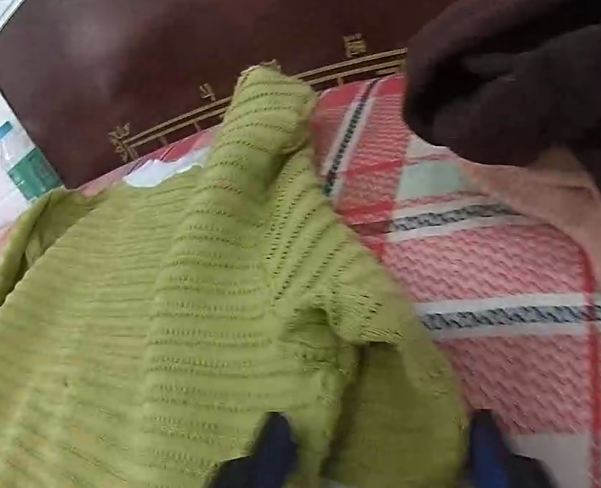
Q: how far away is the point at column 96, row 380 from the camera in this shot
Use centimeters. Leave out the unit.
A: 20.6
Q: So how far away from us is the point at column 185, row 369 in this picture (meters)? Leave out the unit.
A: 0.162
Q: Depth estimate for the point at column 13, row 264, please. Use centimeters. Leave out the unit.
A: 31.9
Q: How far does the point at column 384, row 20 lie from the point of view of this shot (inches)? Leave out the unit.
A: 12.3
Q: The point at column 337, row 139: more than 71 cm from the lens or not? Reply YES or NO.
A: NO
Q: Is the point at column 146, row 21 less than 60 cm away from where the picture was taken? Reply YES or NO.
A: YES
